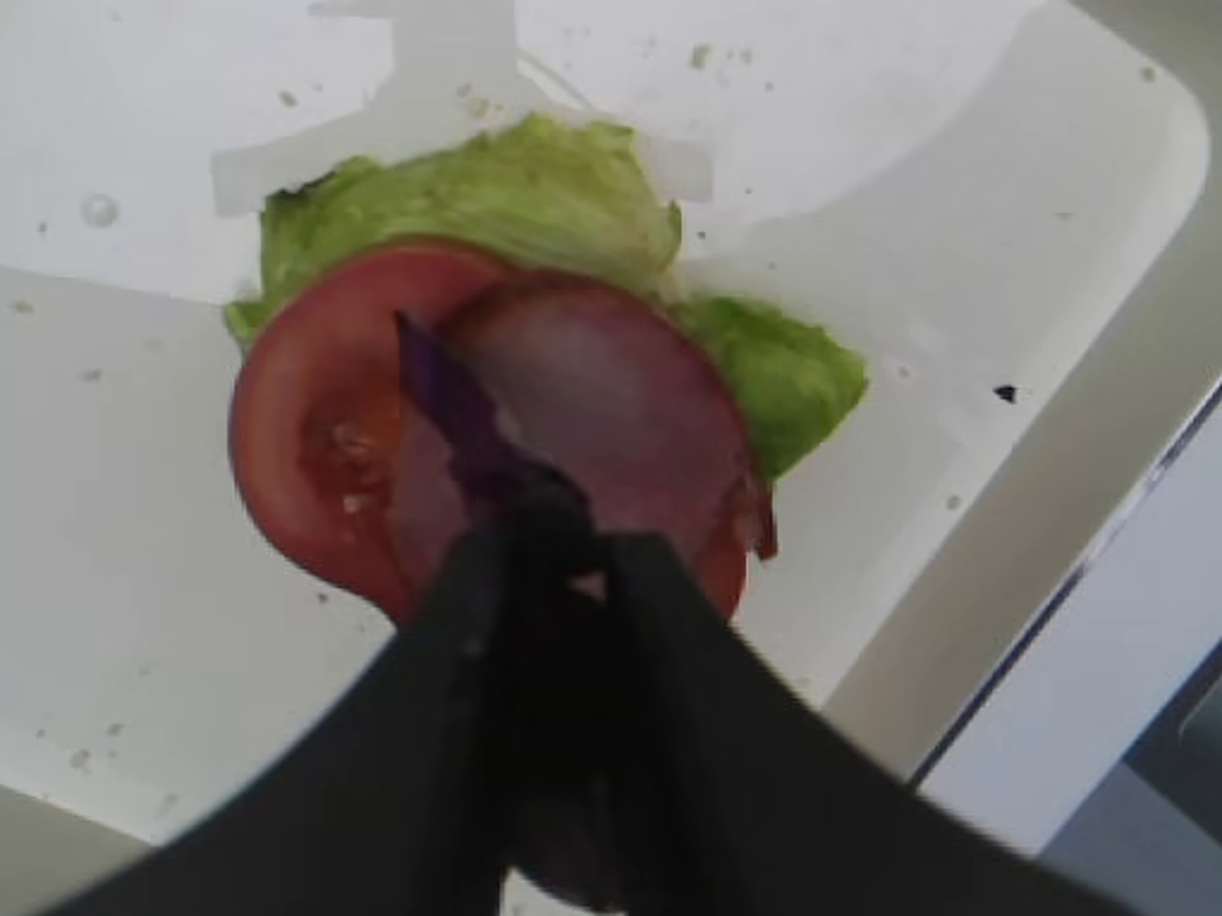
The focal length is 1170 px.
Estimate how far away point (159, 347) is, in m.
0.210
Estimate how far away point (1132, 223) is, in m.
0.219
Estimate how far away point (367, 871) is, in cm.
6.2
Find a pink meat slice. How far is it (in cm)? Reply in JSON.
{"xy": [603, 391], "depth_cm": 17.6}
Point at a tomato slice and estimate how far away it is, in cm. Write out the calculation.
Position in the image: (316, 422)
Edges: (303, 565), (398, 244)
Span in pixels = sqrt((398 - 303)**2 + (565 - 244)**2) = 335 px
Actual span ~ 5.7 cm
Distance from the camera = focal length * actual span / span in pixels = 1170 * 5.7 / 335 = 19.9 cm
